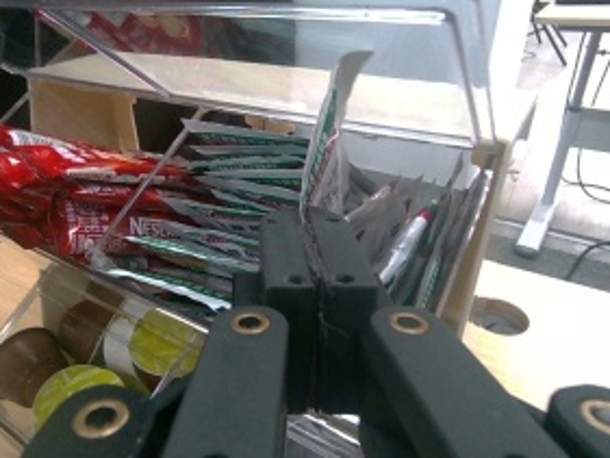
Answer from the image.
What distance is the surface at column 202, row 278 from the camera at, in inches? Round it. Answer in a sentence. Seen from the camera, the surface at column 202, row 278 lies at a depth of 7 in.
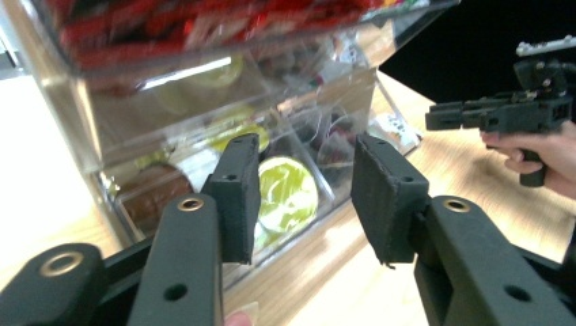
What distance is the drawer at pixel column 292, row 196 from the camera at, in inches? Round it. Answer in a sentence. Seen from the camera, the drawer at pixel column 292, row 196 lies at a depth of 8 in.
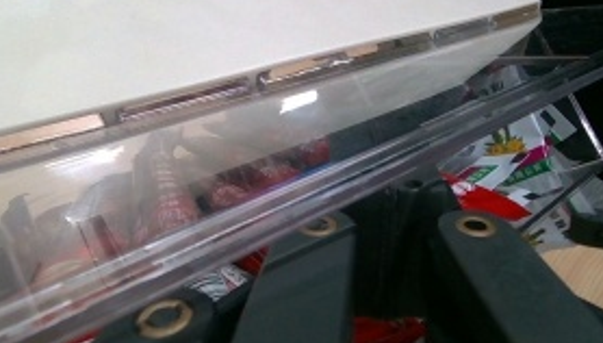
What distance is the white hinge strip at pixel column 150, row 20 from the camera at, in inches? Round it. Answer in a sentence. Seen from the camera, the white hinge strip at pixel column 150, row 20 lies at a depth of 6 in.
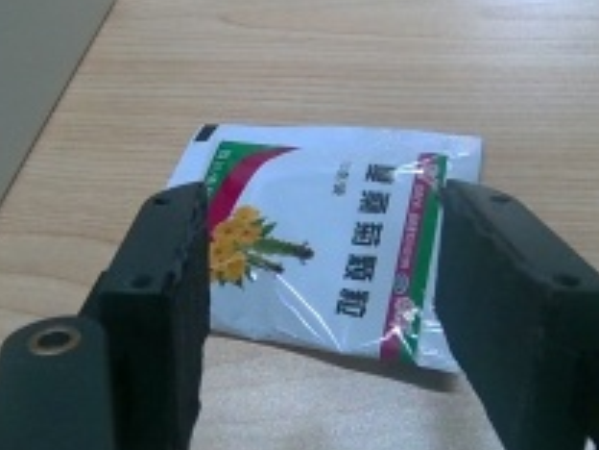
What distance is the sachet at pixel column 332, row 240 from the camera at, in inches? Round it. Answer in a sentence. Seen from the camera, the sachet at pixel column 332, row 240 lies at a depth of 6 in.
